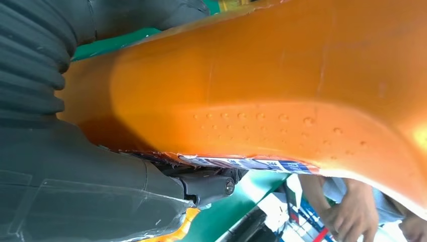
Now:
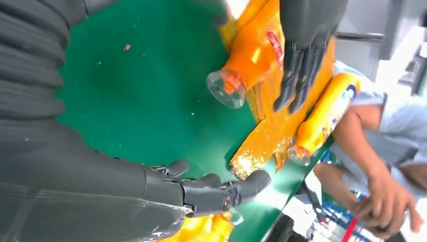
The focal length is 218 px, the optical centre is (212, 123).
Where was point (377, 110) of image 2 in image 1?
hidden
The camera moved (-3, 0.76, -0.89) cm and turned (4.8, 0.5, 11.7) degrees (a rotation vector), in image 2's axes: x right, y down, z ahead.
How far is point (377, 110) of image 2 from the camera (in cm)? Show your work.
Same point in image 1: hidden, so can't triangulate
Estimated depth ≈ 61.8 cm
